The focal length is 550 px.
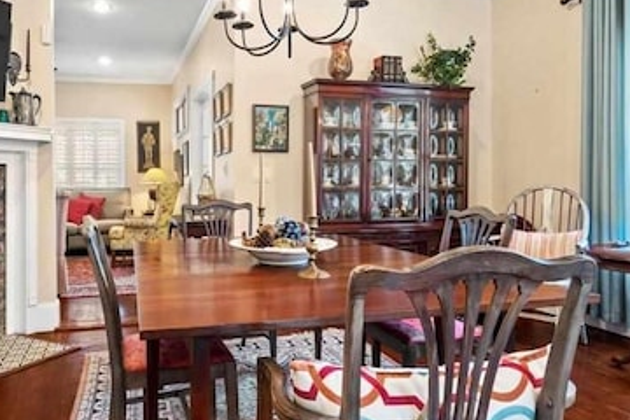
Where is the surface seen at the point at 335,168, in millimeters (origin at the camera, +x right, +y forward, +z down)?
(143, 4362, -328)

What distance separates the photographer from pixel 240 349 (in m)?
3.38

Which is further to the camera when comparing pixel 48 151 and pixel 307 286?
pixel 48 151

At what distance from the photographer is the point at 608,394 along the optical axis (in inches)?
115

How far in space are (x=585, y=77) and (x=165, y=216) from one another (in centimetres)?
508

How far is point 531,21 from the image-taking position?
15.1ft

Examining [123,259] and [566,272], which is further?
[123,259]

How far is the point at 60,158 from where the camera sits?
319 inches

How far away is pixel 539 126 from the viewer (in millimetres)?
4542

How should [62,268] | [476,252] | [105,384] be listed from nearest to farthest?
[476,252] → [105,384] → [62,268]

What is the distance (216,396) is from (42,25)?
2.88 m

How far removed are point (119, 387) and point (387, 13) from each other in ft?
12.8

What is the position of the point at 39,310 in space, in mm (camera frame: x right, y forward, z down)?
(-1967, 3749, 717)

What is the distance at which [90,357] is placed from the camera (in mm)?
3212

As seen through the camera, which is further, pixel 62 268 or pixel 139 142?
pixel 139 142

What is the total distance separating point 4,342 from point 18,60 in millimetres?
1918

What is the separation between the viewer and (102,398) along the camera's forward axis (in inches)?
104

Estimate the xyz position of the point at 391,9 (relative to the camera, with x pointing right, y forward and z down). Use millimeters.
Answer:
(630, 4719, -1709)

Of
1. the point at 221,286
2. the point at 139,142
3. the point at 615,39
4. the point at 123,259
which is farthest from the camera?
the point at 139,142

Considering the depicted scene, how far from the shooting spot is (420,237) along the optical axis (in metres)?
4.59

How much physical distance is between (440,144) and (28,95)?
3198 mm

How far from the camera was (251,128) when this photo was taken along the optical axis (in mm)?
4351

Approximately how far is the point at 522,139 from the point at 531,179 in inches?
13.5
